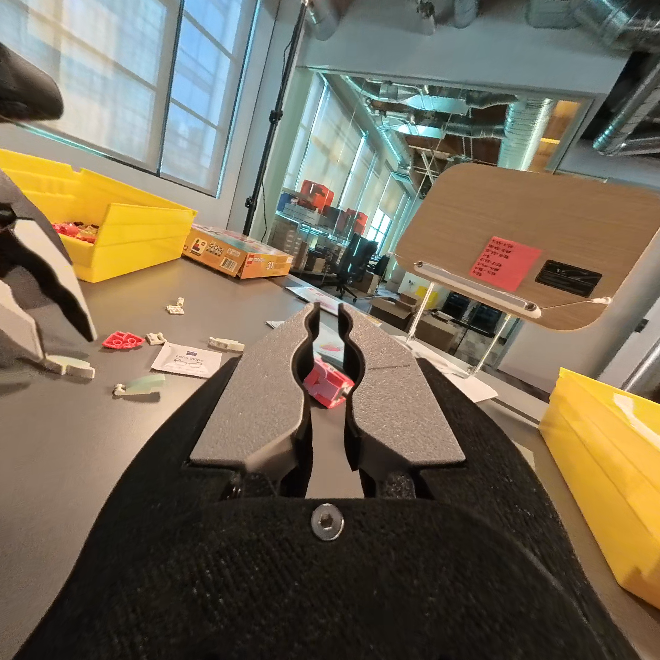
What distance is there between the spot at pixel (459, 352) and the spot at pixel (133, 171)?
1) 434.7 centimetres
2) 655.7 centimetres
1
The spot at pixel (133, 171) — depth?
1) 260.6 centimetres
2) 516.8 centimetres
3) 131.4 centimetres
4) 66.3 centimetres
1
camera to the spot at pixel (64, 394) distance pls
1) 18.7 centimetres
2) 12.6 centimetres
1
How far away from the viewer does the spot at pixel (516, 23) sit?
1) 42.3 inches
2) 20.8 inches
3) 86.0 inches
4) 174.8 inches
3
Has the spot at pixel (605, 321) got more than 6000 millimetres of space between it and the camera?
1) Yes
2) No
2
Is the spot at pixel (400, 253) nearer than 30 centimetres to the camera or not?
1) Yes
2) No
2
